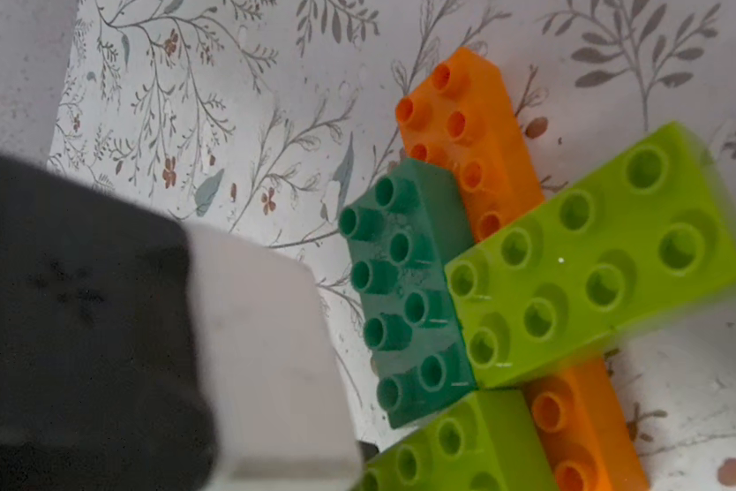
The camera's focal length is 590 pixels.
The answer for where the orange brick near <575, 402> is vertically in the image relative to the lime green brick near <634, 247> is down.
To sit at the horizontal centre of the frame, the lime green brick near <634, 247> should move left.
